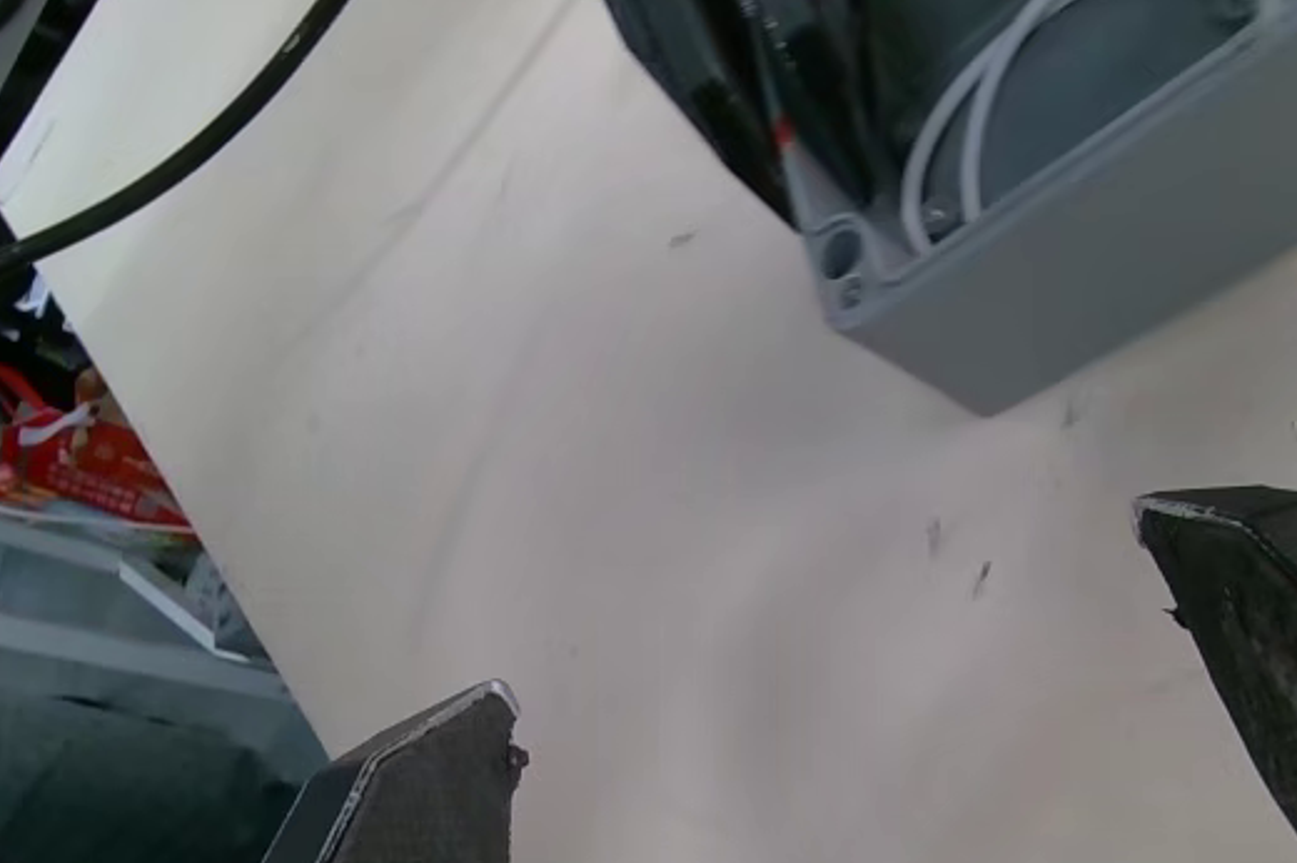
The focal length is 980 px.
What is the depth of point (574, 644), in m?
0.21
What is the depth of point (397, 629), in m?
0.23
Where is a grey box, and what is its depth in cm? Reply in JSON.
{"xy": [1176, 143], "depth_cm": 11.4}
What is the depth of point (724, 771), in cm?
17.7
